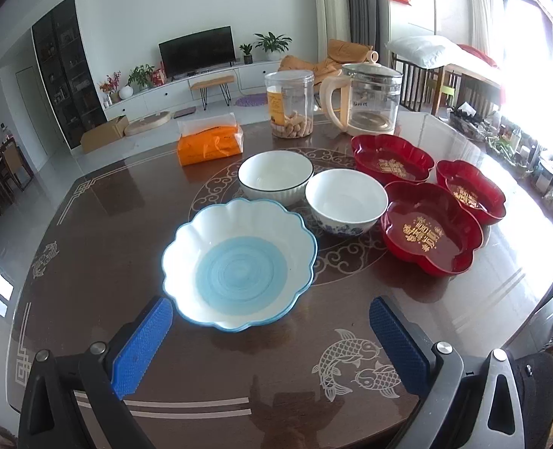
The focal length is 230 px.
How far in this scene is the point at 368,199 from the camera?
12.66 inches

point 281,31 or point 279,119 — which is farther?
point 281,31

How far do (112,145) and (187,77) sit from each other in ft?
3.90

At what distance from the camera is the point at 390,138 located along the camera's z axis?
0.46 meters

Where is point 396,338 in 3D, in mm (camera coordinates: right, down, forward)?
(51, 47, 80)

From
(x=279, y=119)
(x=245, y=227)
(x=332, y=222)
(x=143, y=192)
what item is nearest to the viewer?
(x=332, y=222)

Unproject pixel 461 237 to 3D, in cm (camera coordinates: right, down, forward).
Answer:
(29.2, 1.9, 28.3)

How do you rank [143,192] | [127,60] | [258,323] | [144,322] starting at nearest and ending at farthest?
[144,322] < [258,323] < [143,192] < [127,60]

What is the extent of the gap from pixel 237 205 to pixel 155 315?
0.23 metres

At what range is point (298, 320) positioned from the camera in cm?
24.7

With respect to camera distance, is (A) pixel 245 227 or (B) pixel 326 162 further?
(B) pixel 326 162

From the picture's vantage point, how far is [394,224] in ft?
1.06

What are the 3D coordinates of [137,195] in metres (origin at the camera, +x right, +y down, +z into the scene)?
(-0.302, -0.065, 0.442)

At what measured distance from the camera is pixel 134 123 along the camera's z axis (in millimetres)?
2283

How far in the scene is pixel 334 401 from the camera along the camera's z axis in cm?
17.9

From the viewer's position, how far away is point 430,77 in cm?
144.6

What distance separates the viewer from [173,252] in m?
0.27

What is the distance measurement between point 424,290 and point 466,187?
30.1 centimetres

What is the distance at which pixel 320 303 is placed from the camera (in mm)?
259

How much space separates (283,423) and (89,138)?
3.19 meters

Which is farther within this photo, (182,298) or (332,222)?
(332,222)

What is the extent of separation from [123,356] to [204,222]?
0.25 m

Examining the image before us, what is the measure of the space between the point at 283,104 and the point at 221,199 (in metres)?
0.27
